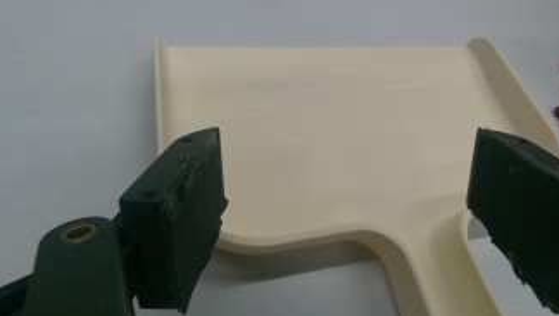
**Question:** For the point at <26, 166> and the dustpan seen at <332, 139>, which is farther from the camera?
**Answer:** The dustpan seen at <332, 139>.

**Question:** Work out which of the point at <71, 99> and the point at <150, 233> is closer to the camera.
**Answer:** The point at <150, 233>.

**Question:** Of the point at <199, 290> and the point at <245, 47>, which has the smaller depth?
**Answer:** The point at <199, 290>.

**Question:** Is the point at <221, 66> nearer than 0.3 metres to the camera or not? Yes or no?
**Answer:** Yes.

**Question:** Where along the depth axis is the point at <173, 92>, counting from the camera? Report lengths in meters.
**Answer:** 0.166 metres.

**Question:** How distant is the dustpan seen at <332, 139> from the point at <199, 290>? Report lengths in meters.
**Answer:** 0.082 metres.

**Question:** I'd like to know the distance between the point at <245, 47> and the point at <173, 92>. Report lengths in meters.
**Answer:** 0.045 metres.

